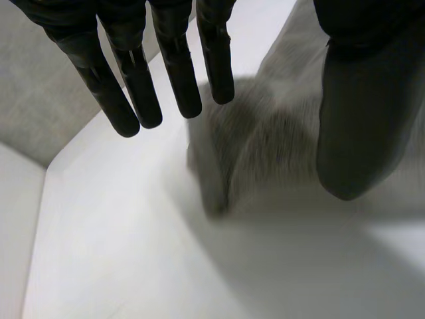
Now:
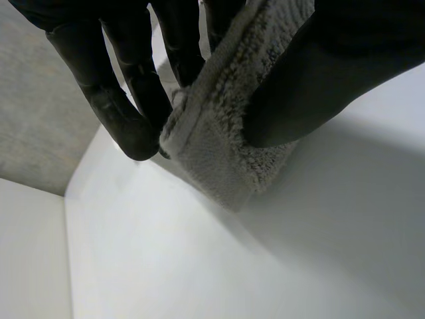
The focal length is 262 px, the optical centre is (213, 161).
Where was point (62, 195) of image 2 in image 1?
[46, 166]
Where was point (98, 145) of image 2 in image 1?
[93, 129]
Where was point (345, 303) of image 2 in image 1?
out of view
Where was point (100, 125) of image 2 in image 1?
[99, 111]
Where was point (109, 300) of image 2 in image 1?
[68, 276]
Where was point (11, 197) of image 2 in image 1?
out of view
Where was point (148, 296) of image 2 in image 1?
[105, 279]
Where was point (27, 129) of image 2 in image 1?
[28, 97]
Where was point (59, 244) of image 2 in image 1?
[30, 214]
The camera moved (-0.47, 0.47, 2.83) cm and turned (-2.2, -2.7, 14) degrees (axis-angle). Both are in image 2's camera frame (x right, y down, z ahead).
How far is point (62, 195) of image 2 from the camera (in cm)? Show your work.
In image 1: (46, 166)
Lens distortion: small
Corrected for the turn = (46, 166) rotated by (2.2, 2.7, -14) degrees = (68, 194)
Shift in x = 68 - 62 = 6 px, too small to triangulate
Depth ≈ 63.5 cm
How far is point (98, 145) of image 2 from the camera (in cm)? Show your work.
In image 1: (93, 129)
Lens distortion: small
Corrected for the turn = (93, 129) rotated by (2.2, 2.7, -14) degrees = (102, 148)
Shift in x = 102 - 98 = 4 px, too small to triangulate
Depth ≈ 57.1 cm
